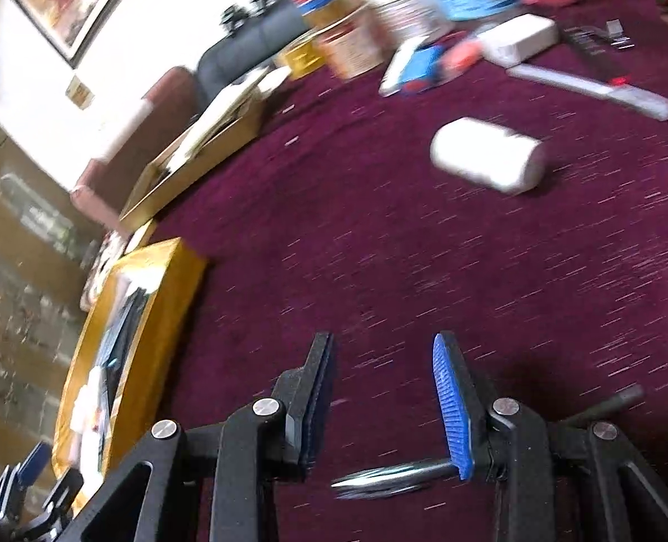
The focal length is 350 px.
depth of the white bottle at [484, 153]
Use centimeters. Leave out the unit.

17.4

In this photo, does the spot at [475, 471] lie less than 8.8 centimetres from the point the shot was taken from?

yes

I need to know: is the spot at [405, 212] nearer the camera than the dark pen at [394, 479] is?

no

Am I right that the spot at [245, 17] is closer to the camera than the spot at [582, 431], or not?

no

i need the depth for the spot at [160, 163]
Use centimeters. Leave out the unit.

64.5

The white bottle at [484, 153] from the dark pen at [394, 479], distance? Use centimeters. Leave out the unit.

17.8

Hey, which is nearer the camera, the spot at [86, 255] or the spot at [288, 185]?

spot at [288, 185]

